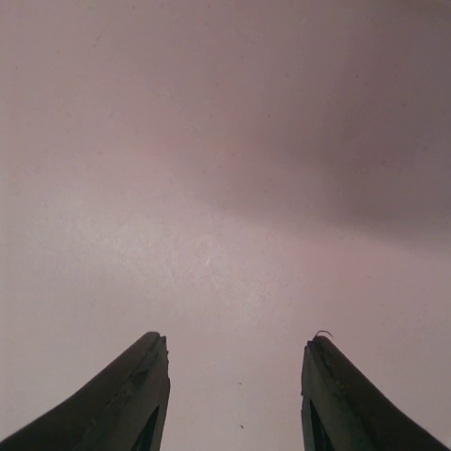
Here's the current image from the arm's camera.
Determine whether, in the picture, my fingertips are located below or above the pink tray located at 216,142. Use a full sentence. In the picture, the fingertips are below the pink tray located at 216,142.
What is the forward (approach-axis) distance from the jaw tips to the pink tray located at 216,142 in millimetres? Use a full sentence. The remaining forward travel before the fingers are even with the pink tray located at 216,142 is 48mm.
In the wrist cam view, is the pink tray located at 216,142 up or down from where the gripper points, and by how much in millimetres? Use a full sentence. The up/down move of the end effector in its own frame that lines it up with the pink tray located at 216,142 is 44mm up.
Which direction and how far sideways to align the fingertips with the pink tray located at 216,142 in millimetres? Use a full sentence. Lining my fingers up with the pink tray located at 216,142 takes a sideways move of 8mm to the left.
